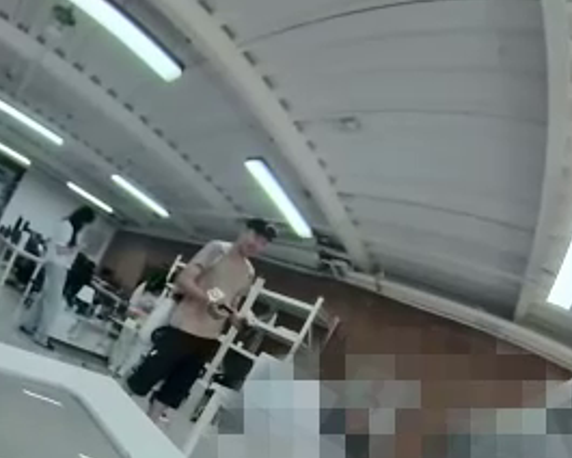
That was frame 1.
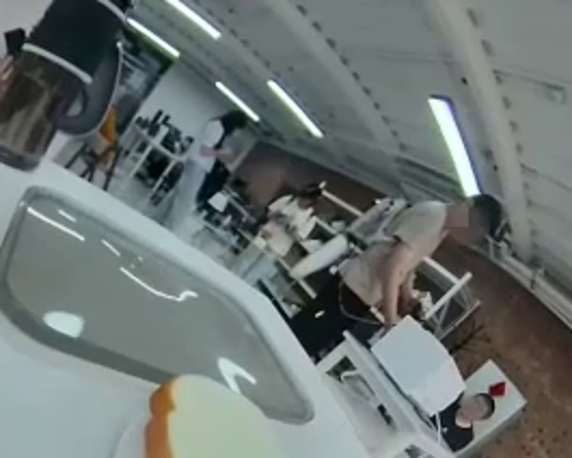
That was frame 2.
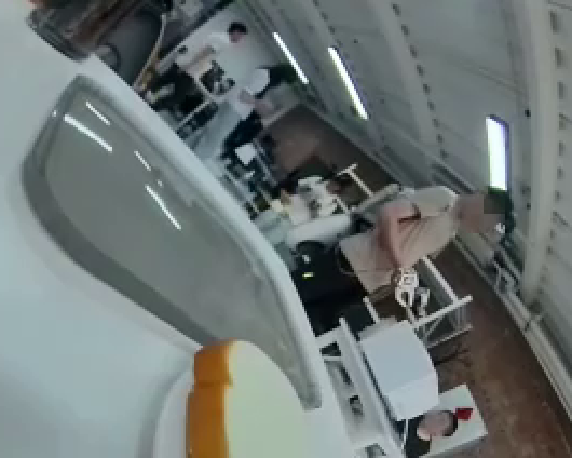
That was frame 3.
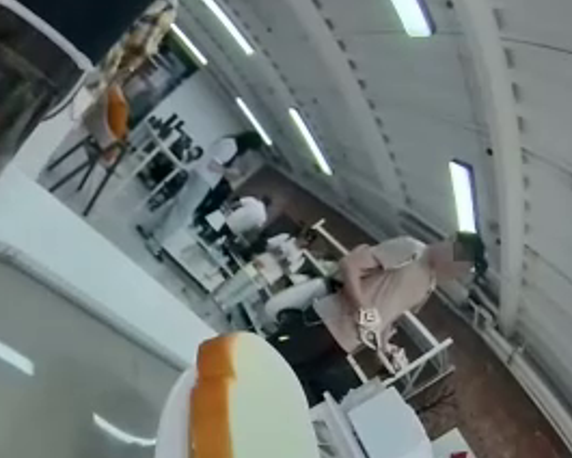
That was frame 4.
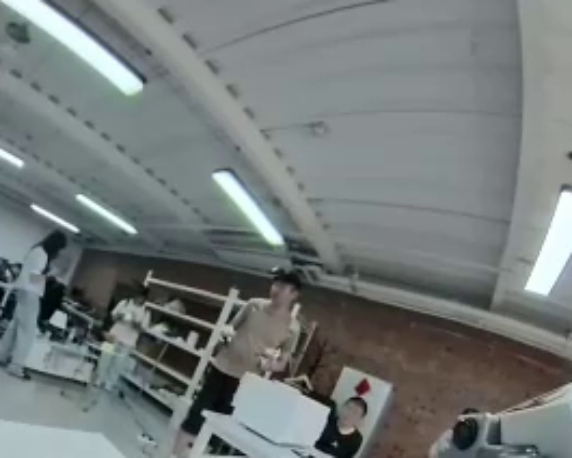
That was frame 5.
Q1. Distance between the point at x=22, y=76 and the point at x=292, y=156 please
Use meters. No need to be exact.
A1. 2.9 m

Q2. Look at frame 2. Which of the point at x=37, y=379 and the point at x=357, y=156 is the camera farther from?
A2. the point at x=357, y=156

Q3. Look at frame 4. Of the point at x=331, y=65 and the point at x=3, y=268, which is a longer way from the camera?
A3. the point at x=331, y=65

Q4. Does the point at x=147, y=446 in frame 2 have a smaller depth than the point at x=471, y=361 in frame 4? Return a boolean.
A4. true

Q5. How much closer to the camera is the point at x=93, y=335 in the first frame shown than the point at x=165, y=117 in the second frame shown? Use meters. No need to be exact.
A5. 2.5 m

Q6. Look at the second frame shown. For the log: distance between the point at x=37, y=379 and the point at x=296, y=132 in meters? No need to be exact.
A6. 6.1 m

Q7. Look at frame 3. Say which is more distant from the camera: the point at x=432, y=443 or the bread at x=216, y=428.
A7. the point at x=432, y=443

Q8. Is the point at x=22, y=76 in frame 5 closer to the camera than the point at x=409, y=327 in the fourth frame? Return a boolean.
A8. true

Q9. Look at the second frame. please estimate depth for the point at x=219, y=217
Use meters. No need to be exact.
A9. 4.0 m

